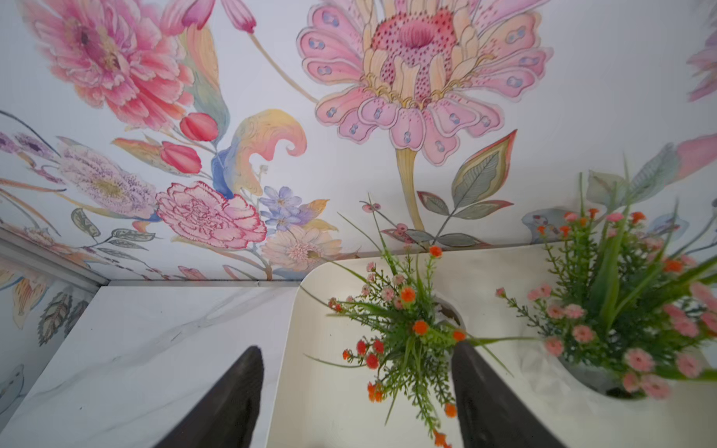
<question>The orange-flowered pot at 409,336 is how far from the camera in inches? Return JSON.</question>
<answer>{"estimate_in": 7.8}</answer>
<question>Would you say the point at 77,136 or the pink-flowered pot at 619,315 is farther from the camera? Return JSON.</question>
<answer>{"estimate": "point at 77,136"}</answer>
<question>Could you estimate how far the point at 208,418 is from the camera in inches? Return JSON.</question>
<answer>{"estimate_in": 2.7}</answer>
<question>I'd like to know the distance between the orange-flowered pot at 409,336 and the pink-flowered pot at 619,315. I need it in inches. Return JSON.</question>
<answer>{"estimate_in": 5.5}</answer>
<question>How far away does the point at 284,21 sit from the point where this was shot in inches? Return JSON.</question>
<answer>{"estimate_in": 6.2}</answer>
